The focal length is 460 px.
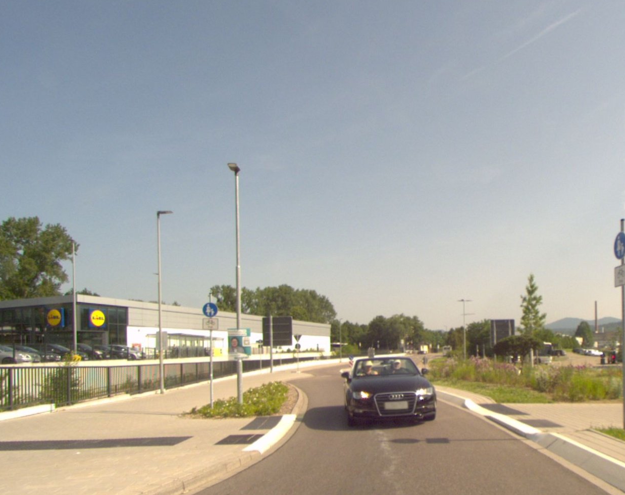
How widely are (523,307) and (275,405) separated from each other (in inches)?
938

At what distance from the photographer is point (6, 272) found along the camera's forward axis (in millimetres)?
93238

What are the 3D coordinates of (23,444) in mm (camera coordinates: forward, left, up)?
(9398, 5209, -3709)

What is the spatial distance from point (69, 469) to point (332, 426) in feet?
15.4

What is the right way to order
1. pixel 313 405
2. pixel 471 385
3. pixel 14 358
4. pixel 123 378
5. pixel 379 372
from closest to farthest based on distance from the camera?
pixel 379 372
pixel 313 405
pixel 471 385
pixel 123 378
pixel 14 358

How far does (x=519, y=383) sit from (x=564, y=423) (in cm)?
659

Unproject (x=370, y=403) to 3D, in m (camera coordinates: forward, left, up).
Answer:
(8.22, -1.08, -2.87)

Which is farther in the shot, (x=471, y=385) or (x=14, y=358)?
(x=14, y=358)

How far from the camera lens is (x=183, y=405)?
1680cm

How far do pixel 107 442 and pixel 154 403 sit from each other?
889cm

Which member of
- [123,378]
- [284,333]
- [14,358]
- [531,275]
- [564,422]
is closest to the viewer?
[564,422]

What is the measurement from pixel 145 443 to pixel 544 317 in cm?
2742

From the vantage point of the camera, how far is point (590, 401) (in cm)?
1089

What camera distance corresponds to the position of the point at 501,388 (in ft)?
47.6

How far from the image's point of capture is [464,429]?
310 inches

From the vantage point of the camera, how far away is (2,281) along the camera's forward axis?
305 feet

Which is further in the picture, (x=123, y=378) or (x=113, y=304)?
(x=113, y=304)

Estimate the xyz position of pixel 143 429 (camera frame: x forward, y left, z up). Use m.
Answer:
(10.83, 3.69, -4.11)

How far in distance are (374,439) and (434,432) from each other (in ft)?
3.76

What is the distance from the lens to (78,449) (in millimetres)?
8522

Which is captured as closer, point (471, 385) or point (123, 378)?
point (471, 385)

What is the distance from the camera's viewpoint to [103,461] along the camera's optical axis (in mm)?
7242

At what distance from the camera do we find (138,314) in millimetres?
61172
